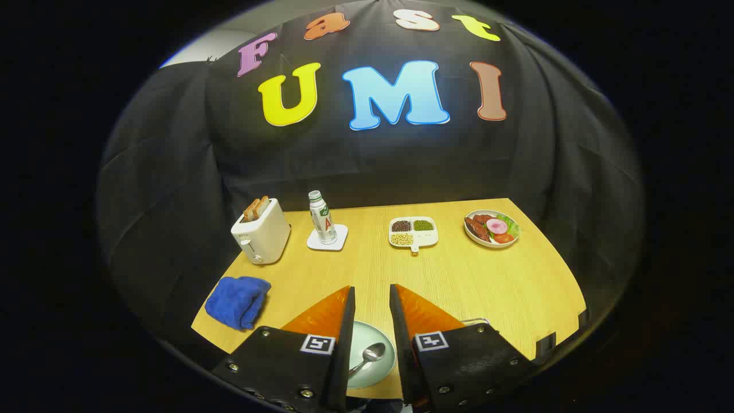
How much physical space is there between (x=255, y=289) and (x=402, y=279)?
389 millimetres

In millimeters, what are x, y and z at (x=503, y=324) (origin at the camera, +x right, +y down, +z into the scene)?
(310, 297, 278)

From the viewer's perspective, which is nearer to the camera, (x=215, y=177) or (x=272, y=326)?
(x=272, y=326)

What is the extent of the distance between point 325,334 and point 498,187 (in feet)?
3.125

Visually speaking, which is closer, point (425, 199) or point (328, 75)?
point (328, 75)

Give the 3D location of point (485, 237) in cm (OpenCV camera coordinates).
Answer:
(37.5, 8.8, 53.6)

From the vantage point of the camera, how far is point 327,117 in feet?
2.018

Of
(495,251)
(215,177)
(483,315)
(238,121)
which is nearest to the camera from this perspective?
(483,315)

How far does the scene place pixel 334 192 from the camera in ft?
2.625

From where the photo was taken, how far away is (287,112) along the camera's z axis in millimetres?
591

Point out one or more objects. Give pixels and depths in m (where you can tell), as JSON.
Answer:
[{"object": "white square coaster", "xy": [339, 237], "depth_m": 0.634}, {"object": "folded blue cloth", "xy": [238, 301], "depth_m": 0.324}, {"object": "light wooden bench", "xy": [459, 275], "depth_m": 0.454}, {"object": "pale wall", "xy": [195, 49]}]

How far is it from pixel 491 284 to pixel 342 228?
1.774ft

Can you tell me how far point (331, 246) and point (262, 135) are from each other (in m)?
0.613

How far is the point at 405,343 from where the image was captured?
0.218 feet

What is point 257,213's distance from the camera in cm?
50.4

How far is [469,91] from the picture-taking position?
1.680ft

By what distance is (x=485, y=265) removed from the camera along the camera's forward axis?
1.540ft

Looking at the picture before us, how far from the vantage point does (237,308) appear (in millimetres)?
305
